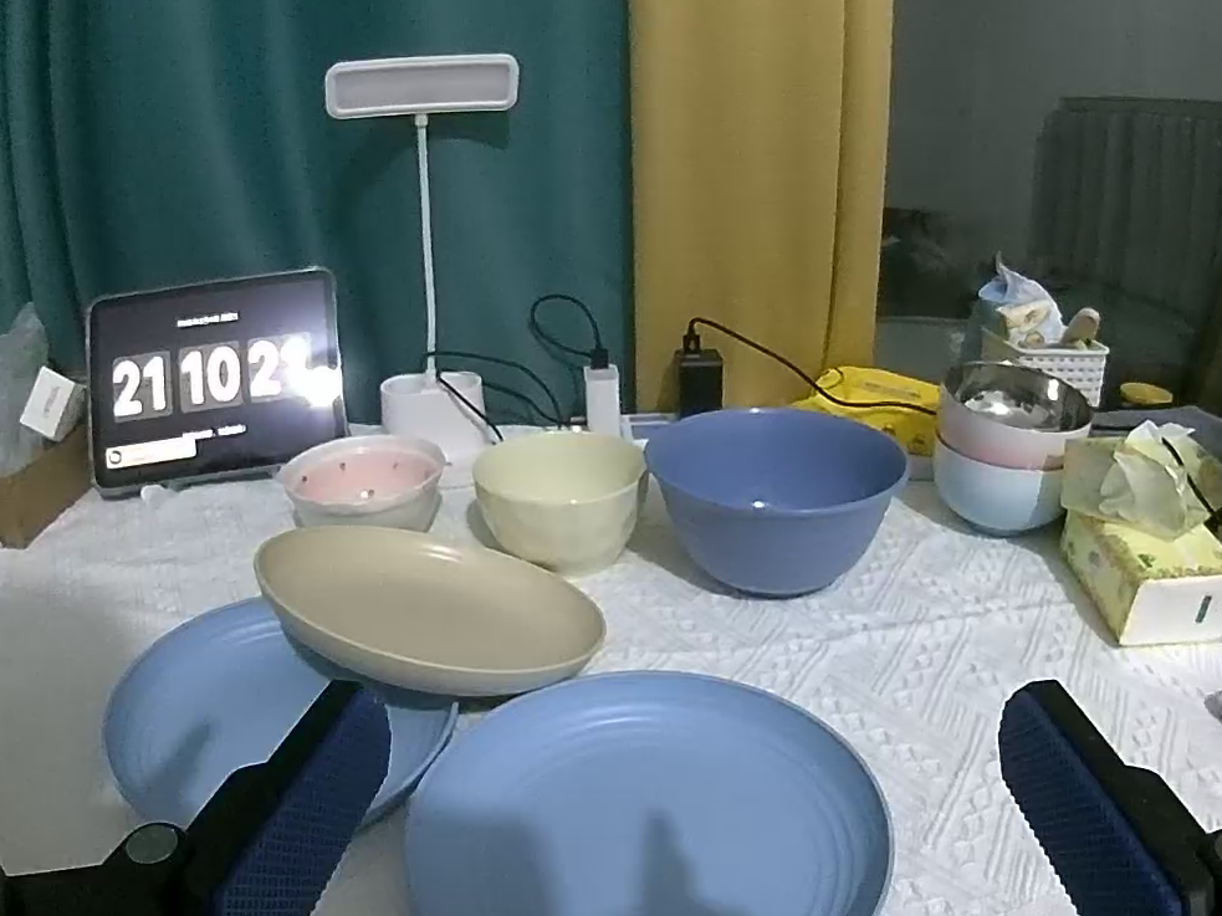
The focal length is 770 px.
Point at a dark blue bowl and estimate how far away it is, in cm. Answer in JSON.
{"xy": [766, 533], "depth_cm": 41.2}
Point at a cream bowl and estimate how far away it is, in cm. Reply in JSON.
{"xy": [546, 477], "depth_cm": 54.1}
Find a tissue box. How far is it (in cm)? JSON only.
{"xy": [1181, 590], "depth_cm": 37.7}
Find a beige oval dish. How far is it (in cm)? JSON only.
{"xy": [422, 613], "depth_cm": 41.4}
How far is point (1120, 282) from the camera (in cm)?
108.1
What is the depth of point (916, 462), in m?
0.62
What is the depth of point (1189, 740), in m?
0.32
